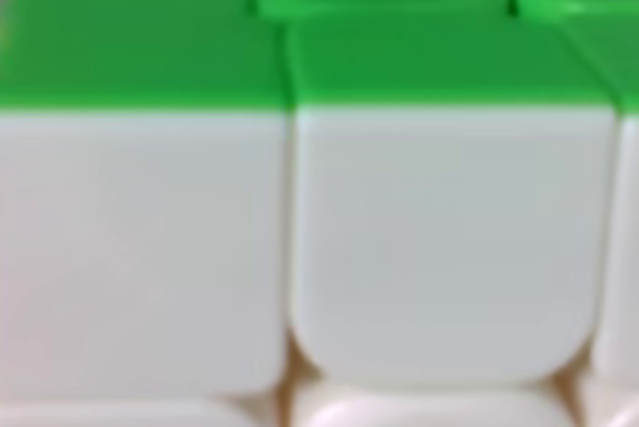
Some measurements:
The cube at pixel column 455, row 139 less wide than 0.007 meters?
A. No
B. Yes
A. No

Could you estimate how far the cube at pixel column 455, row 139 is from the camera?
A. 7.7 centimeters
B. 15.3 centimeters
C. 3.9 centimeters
A. 7.7 centimeters

